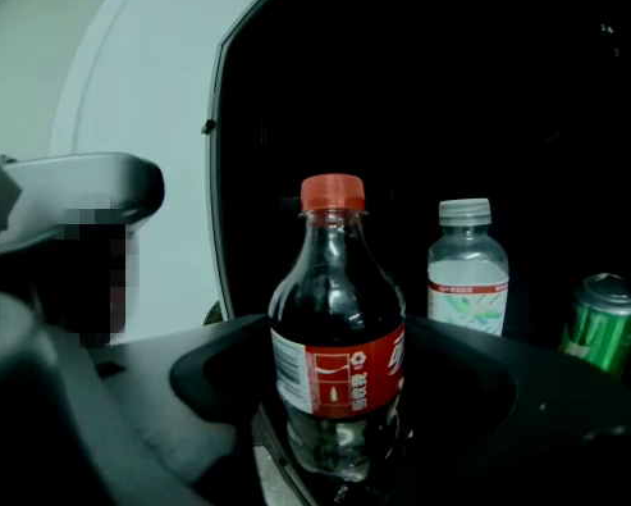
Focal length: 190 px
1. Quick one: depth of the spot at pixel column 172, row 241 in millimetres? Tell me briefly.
Roughly 578 millimeters from the viewpoint.
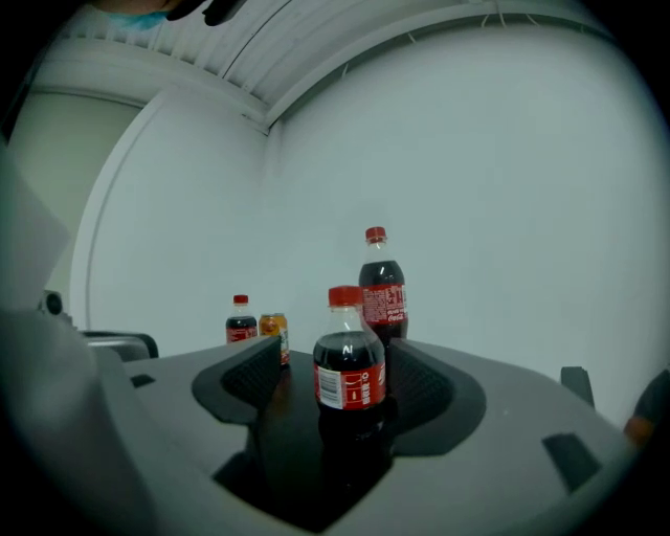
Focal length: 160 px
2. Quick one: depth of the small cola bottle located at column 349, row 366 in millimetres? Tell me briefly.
Roughly 99 millimeters from the viewpoint.
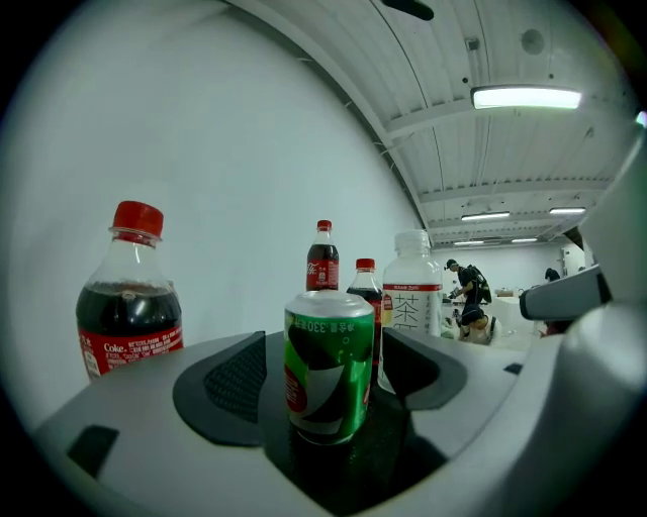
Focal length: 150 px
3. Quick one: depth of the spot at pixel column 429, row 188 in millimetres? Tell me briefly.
Roughly 2507 millimeters from the viewpoint.
